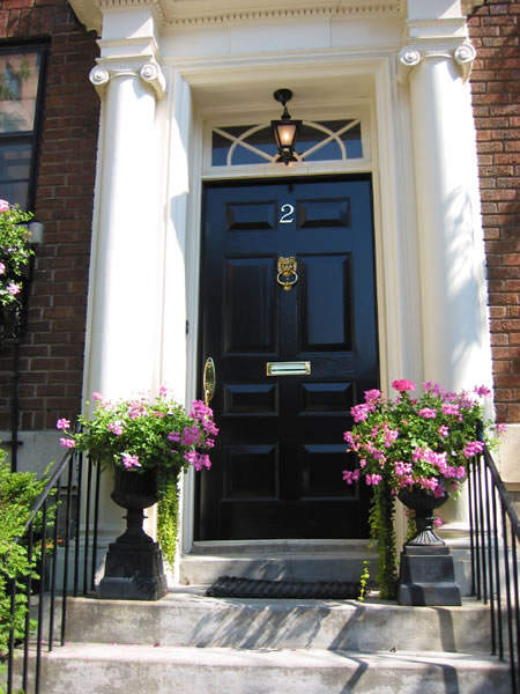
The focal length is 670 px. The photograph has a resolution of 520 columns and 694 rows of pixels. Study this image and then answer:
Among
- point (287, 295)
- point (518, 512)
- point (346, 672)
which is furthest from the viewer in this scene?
point (287, 295)

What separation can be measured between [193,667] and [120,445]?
112 cm

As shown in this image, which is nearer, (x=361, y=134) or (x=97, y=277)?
(x=97, y=277)

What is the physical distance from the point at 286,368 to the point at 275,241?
906mm

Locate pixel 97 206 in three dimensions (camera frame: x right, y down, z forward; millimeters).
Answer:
(-1068, -923, 4379)

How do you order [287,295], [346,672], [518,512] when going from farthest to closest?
1. [287,295]
2. [518,512]
3. [346,672]

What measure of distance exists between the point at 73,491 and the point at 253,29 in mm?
3258

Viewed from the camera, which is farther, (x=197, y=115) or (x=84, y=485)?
(x=197, y=115)

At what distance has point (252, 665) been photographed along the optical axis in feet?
9.16

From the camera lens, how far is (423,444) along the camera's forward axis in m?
3.21

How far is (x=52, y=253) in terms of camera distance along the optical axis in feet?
14.8

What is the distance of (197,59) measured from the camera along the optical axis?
4.51m

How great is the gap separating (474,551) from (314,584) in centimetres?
86

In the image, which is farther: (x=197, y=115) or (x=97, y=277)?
(x=197, y=115)

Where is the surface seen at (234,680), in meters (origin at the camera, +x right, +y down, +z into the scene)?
(-0.11, 1.39, 2.78)

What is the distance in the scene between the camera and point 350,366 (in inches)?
171

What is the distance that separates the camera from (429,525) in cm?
330

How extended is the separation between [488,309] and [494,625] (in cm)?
191

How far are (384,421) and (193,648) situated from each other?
1389 mm

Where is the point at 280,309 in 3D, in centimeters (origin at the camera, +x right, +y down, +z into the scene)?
(14, -25, 449)

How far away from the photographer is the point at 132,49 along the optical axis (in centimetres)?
434

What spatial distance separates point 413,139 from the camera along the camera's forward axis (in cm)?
424

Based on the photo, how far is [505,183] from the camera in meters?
4.29
